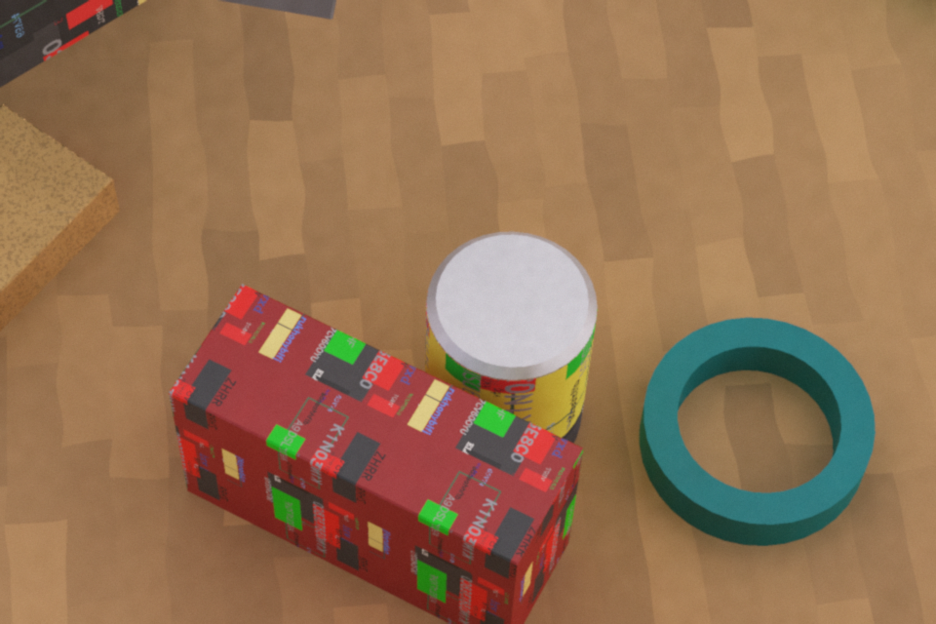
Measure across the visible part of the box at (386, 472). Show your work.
Physical size ≈ 18.9 cm
Edges: (182, 374), (559, 556)
Size in pixels = √((559 - 182)² + (556 - 374)²) = 419 px
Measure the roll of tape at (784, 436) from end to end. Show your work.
Physical size ≈ 10.7 cm
Edges: (642, 409), (871, 454)
Size in pixels = √((871 - 642)² + (454 - 409)²) = 233 px
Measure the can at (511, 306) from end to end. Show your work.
Physical size ≈ 7.7 cm
Edges: (497, 405), (522, 233)
Size in pixels = √((522 - 497)² + (405 - 233)²) = 174 px
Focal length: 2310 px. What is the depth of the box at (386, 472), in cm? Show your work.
Depth = focal length · physical size / size in pixels = 2310 · 18.9 / 419 = 104.2 cm
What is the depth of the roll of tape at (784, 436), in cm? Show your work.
Depth = focal length · physical size / size in pixels = 2310 · 10.7 / 233 = 106.1 cm
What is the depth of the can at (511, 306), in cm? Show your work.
Depth = focal length · physical size / size in pixels = 2310 · 7.7 / 174 = 102.2 cm
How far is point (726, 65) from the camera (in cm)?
119.6
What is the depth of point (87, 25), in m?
1.188
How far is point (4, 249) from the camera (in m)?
1.095
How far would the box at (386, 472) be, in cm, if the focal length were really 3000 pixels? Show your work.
Depth = focal length · physical size / size in pixels = 3000 · 18.9 / 419 = 135.3 cm
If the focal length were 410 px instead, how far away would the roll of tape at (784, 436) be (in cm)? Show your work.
Depth = focal length · physical size / size in pixels = 410 · 10.7 / 233 = 18.8 cm
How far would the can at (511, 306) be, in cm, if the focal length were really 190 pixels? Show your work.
Depth = focal length · physical size / size in pixels = 190 · 7.7 / 174 = 8.4 cm
